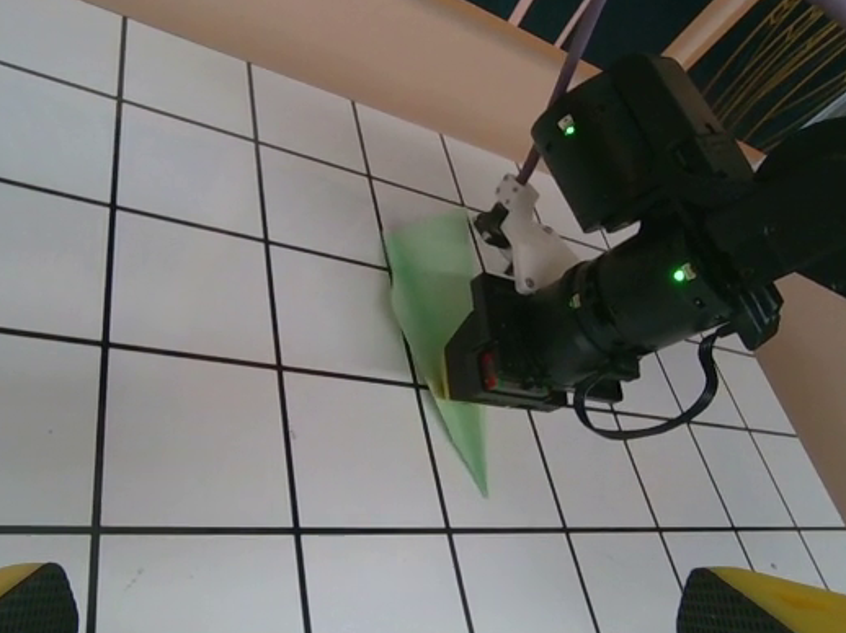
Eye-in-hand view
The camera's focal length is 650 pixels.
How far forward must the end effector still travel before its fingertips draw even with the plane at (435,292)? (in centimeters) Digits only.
40.0

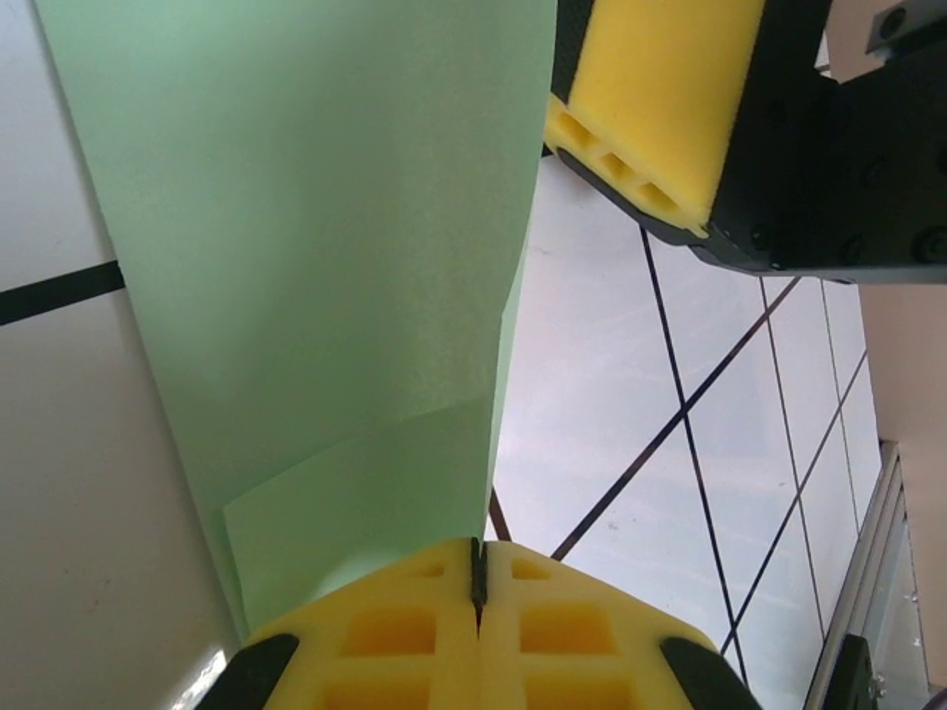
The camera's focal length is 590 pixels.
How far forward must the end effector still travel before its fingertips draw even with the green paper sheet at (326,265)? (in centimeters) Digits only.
2.9

